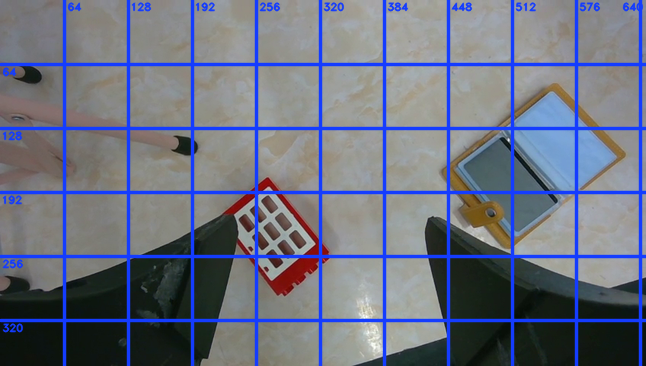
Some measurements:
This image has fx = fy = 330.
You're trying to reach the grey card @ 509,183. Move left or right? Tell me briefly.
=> Pretty sure it's right.
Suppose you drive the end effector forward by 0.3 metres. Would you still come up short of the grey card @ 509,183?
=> nope
